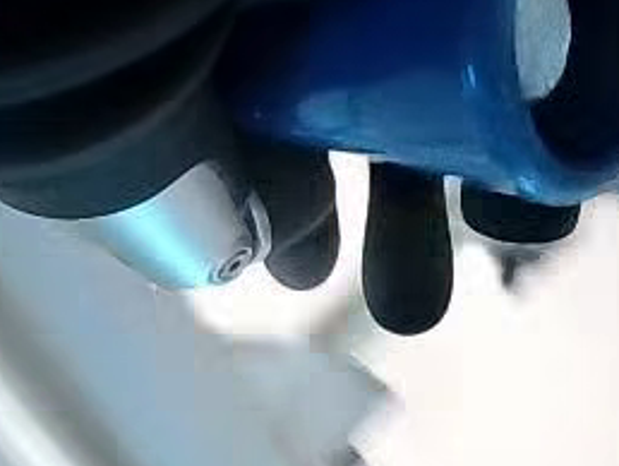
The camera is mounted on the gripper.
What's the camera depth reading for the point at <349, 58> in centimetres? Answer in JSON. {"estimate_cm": 7.2}
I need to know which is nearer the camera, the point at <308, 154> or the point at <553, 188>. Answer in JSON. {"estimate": "point at <553, 188>"}
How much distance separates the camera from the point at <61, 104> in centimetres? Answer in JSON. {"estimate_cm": 6.9}
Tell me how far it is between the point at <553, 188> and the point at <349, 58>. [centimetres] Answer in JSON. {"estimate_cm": 2.3}
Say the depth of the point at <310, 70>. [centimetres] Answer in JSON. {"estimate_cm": 7.8}
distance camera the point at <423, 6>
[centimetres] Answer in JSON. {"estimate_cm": 6.4}
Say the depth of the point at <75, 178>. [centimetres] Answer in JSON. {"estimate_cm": 7.9}
